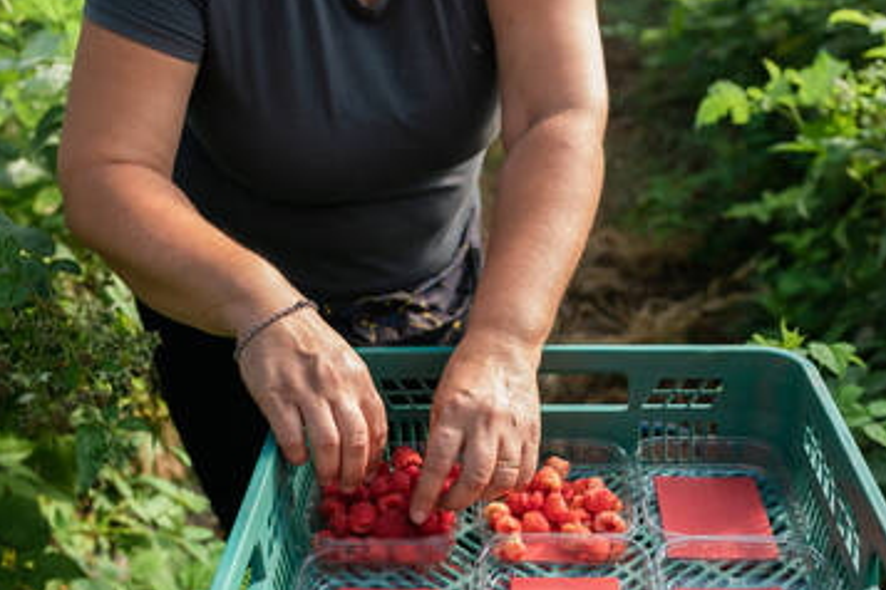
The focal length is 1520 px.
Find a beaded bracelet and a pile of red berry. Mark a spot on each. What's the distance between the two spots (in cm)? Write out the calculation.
Beaded bracelet: at (269, 323), depth ≈ 111.4 cm
Pile of red berry: at (380, 514), depth ≈ 117.2 cm
Difference in the image plane ≈ 16.7 cm
Depth difference = 117.2 − 111.4 = 5.8 cm
Total distance = √(difference in the image plane² + depth difference²) = √(16.7² + 5.8²) = 17.7 cm
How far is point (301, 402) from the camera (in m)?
1.099
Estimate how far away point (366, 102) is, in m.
1.275
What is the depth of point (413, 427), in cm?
130.0
